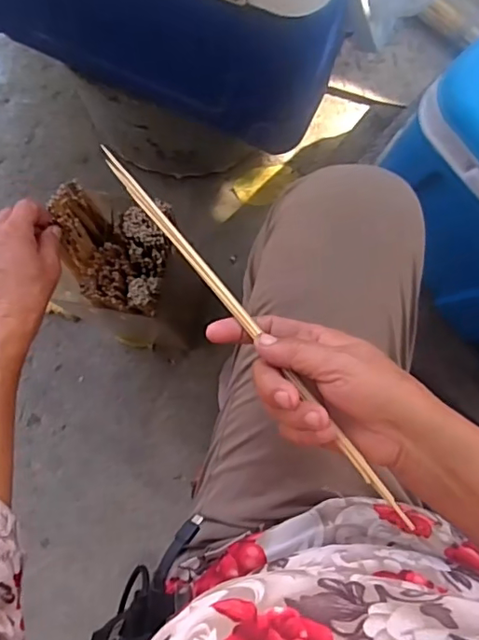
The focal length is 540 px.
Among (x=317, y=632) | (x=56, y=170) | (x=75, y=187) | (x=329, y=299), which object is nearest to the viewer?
(x=317, y=632)

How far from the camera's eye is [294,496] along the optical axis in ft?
1.314

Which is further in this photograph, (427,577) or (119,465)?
(119,465)

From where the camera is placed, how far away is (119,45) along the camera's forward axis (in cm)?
61.9

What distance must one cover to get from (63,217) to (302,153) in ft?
1.651

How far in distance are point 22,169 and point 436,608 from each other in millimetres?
903

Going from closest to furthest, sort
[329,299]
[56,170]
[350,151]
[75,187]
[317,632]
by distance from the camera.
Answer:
1. [317,632]
2. [329,299]
3. [75,187]
4. [350,151]
5. [56,170]

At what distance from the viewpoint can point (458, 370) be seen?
2.604ft

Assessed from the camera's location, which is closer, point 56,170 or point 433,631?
point 433,631

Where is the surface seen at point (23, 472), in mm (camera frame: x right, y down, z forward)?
(-344, 246, 852)

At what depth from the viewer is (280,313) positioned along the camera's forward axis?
40.6 centimetres

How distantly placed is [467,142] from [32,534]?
78.3 cm

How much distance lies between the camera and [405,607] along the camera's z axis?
24.3cm

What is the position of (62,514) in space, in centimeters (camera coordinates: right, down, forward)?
(-27.6, 30.6, 82.8)

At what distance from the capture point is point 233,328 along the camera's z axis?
13.99 inches

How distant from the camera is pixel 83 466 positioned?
2.803 ft

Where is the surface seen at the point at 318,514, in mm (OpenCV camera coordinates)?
(60, 148, 393)

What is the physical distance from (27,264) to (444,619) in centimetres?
41.4

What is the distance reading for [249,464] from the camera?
408mm

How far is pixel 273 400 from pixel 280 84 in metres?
0.389

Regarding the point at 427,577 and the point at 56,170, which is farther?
the point at 56,170

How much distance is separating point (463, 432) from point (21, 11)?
65.5 centimetres

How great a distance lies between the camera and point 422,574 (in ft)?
1.007
